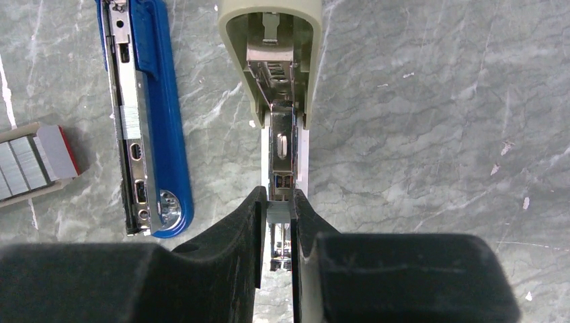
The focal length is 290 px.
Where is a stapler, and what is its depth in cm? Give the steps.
Position in the image: (133, 19)
Edges: (114, 121), (180, 112)
Span in the image = √((180 - 114)² + (121 - 112)²) = 67 px
True span ≈ 3.8 cm
Depth = focal length · true span / span in the image = 290 · 3.8 / 67 = 16.4 cm
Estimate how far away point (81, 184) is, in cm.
20.1
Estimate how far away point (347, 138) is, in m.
0.190
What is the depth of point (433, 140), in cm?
18.9
